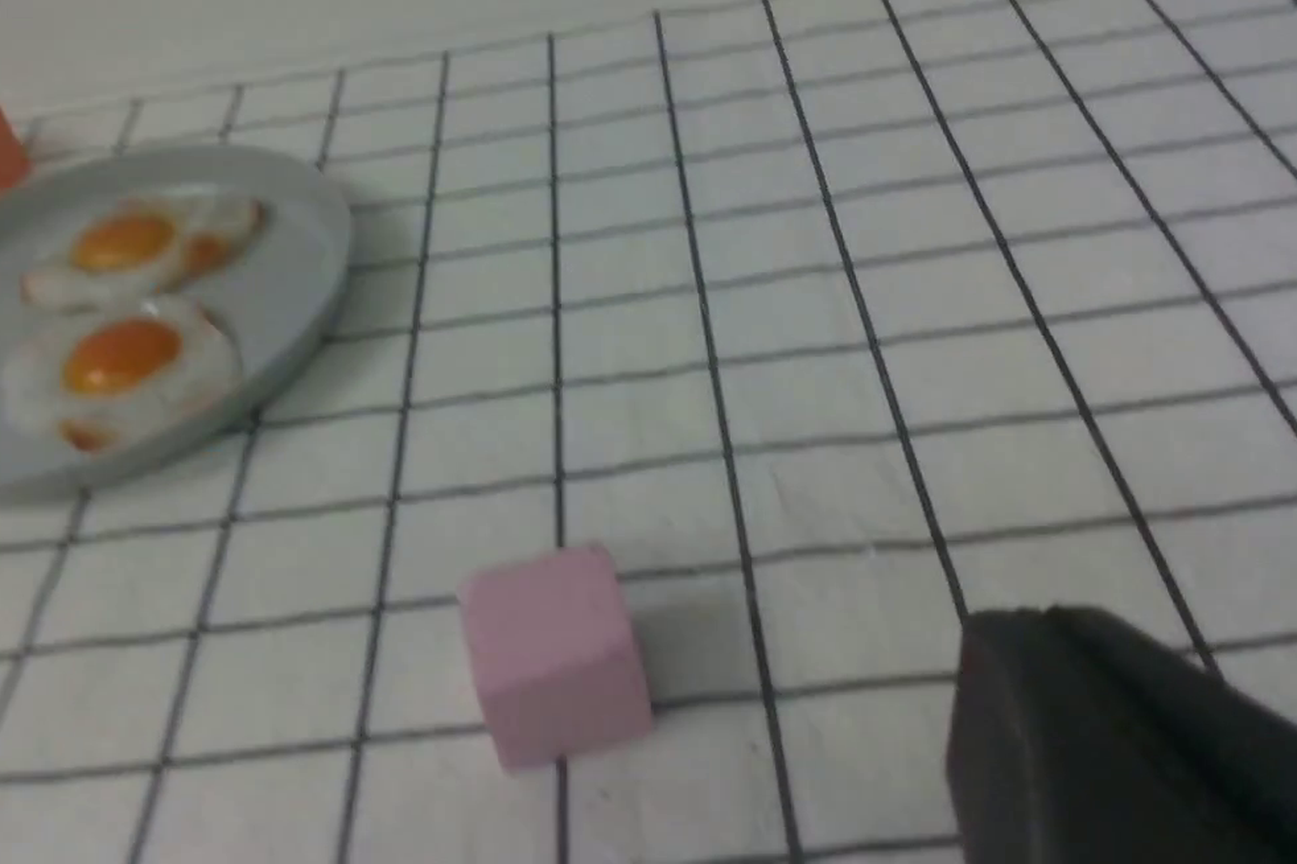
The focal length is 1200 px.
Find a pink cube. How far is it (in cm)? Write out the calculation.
Location: (548, 630)
Endpoints: (527, 562), (578, 751)
Size in the image = sqrt((578 - 527)^2 + (751 - 562)^2) = 196 px
Actual size: about 4.3 cm
Depth = focal length * actual size / size in the image = 1200 * 4.3 / 196 = 26.3 cm
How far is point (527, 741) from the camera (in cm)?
25.8
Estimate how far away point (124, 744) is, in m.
0.29
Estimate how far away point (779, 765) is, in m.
0.26
